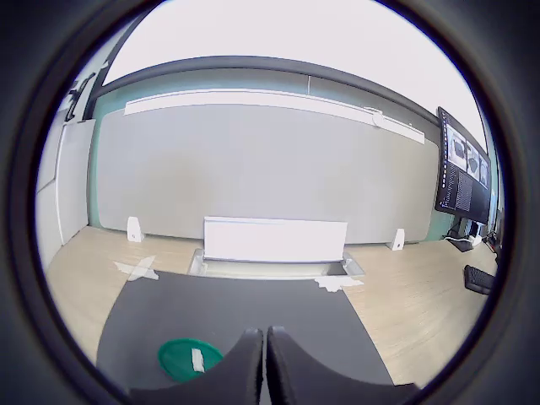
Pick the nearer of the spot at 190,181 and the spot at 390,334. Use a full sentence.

Depth-wise, of the spot at 190,181 and the spot at 390,334, the nearer is the spot at 390,334.

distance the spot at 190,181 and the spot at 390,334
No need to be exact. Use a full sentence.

The spot at 390,334 lies at a distance from the spot at 190,181 of about 478 mm.

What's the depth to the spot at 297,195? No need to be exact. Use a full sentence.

From where the picture was taken, the spot at 297,195 is about 502 mm away.

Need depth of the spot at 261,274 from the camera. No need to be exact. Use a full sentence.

In this image, the depth of the spot at 261,274 is roughly 478 mm.

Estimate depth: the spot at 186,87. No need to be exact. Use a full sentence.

Along the camera's viewing axis, the spot at 186,87 is 444 mm out.

